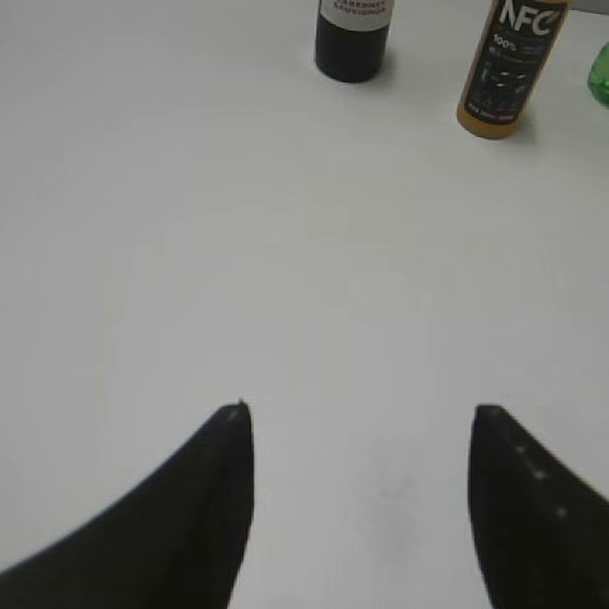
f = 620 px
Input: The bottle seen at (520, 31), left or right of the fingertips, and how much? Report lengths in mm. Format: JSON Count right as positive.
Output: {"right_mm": 114}
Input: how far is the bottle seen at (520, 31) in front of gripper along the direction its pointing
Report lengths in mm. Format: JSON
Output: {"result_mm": 375}
